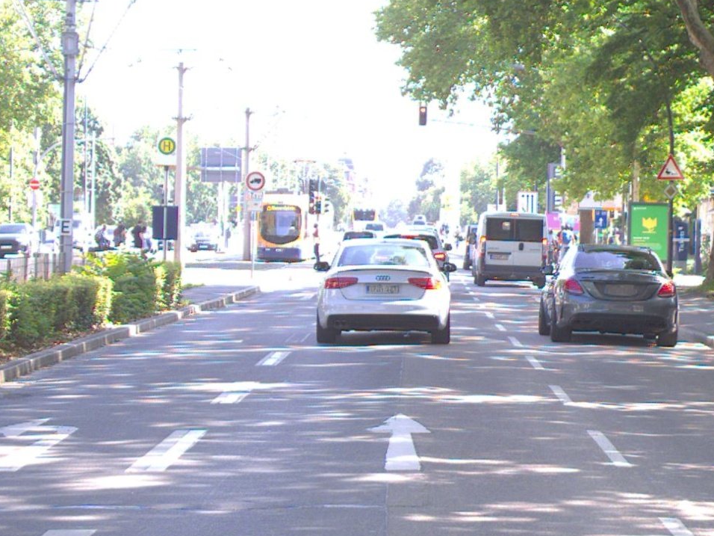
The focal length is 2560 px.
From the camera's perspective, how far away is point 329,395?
2276 cm

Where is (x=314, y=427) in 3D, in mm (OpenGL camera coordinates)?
(-309, -1174, -18939)

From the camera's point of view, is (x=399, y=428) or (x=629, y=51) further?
(x=629, y=51)

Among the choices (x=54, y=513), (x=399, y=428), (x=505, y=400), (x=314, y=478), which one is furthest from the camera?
(x=505, y=400)

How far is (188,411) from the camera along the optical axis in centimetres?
2062

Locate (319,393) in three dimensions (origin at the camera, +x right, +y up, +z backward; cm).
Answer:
(-34, -111, -2275)

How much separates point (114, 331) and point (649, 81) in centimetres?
3891

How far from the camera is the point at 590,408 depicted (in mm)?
21456

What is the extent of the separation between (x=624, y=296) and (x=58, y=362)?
32.6 feet

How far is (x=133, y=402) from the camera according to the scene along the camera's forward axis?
71.1 ft

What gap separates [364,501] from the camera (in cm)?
1395

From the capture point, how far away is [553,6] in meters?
59.1

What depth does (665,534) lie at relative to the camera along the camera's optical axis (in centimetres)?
1285

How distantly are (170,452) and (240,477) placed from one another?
1.65 metres

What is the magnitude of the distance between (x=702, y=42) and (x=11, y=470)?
187 ft

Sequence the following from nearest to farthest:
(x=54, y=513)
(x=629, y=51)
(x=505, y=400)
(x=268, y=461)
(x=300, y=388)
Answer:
(x=54, y=513) < (x=268, y=461) < (x=505, y=400) < (x=300, y=388) < (x=629, y=51)

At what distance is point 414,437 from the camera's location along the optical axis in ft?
59.4

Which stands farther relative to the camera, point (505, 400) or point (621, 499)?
point (505, 400)

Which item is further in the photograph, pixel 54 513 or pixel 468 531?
pixel 54 513

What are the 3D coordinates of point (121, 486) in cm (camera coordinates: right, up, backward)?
(-135, -125, -1479)

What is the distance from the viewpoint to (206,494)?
14352 mm

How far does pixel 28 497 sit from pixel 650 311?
2187 centimetres

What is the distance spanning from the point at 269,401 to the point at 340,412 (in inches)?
51.5
